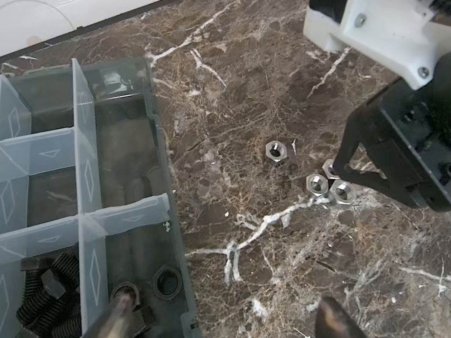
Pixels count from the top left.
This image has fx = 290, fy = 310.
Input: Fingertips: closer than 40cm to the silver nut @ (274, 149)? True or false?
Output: true
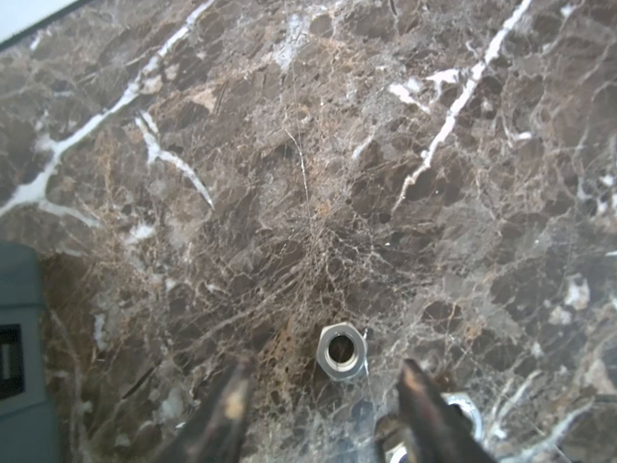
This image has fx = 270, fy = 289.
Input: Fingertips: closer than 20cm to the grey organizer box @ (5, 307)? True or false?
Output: true
